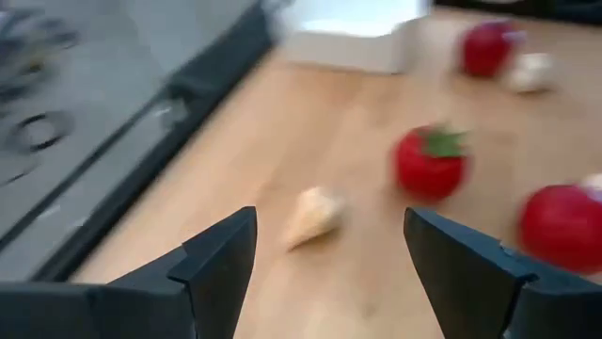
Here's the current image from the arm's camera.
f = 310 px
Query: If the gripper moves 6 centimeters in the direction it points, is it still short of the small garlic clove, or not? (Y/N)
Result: Y
